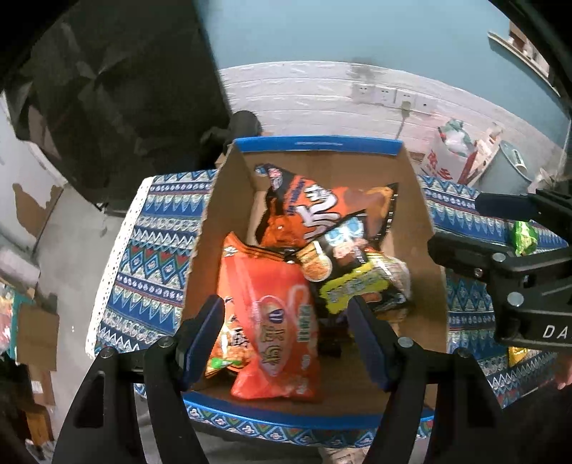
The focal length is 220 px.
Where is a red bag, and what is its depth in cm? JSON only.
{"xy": [279, 321], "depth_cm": 17.5}
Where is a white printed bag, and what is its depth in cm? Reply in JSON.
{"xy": [447, 161], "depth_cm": 59.2}
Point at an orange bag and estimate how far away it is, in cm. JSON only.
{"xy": [307, 211], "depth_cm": 21.2}
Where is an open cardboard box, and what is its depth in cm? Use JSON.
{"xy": [318, 148], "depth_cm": 26.1}
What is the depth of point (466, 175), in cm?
59.4
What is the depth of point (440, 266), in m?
0.156
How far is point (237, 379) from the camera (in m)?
0.170
